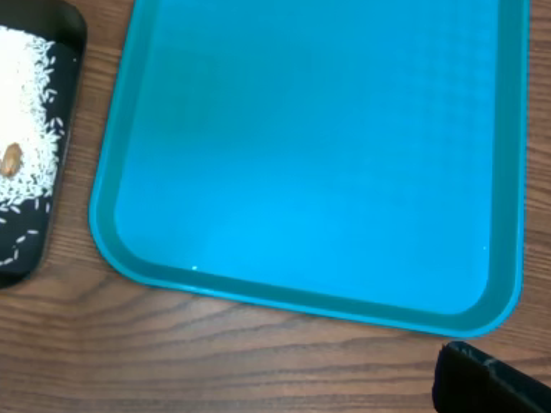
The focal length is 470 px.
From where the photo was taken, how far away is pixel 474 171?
0.37 metres

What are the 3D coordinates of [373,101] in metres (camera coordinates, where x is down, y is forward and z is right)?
(-0.080, 0.363, 0.073)

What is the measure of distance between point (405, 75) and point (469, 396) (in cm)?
32.1

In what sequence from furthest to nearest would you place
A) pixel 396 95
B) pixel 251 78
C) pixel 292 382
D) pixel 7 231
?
pixel 396 95 → pixel 251 78 → pixel 292 382 → pixel 7 231

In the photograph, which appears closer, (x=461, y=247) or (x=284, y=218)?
(x=284, y=218)

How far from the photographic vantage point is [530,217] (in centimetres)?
38.2

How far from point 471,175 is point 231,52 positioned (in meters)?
0.20

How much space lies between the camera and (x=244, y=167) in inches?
12.97

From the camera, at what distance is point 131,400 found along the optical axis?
0.950 ft

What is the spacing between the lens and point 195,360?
0.30 metres

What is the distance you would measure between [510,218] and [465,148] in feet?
0.20

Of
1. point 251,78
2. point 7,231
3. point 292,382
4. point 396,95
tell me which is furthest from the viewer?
point 396,95

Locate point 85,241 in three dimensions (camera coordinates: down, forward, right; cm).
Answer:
(2.4, 29.8, -12.7)

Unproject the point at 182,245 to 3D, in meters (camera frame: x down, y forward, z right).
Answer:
(0.026, 0.310, -0.063)

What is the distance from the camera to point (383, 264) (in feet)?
1.12

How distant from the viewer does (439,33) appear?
38.7 centimetres

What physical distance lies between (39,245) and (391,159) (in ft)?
0.84

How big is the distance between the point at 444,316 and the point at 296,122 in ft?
0.56

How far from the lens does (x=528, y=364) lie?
360mm

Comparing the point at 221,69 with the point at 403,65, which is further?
the point at 403,65

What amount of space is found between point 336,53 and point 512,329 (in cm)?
24.0

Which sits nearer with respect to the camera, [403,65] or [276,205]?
[276,205]

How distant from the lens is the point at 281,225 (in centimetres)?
32.9
